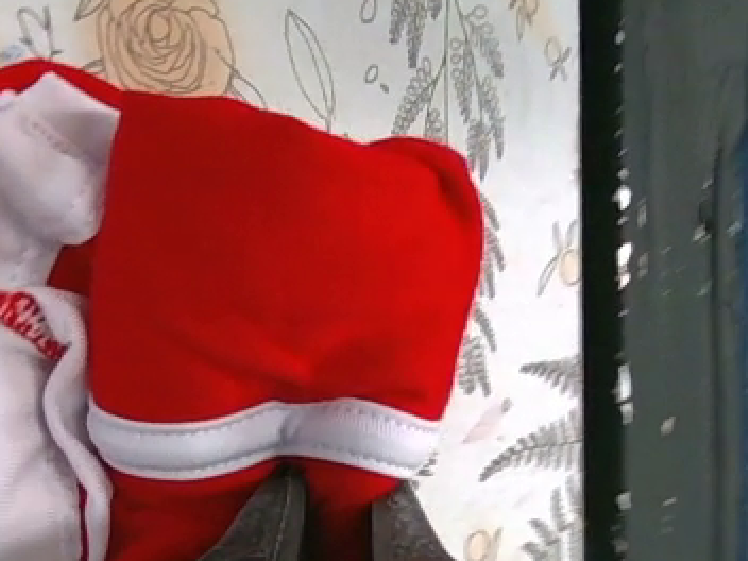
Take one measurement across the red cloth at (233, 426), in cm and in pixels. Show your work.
Real size ≈ 4.7 cm
Edges: (92, 396), (418, 466)
Size in the image = √((418 - 92)² + (466 - 396)²) = 333 px
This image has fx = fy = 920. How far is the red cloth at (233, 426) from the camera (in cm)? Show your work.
Depth = focal length · real size / size in the image = 920 · 4.7 / 333 = 13.0 cm
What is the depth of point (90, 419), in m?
0.13
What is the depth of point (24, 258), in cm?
13.2
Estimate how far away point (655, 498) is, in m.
0.25
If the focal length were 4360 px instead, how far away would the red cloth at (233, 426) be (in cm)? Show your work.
Depth = focal length · real size / size in the image = 4360 · 4.7 / 333 = 61.5 cm
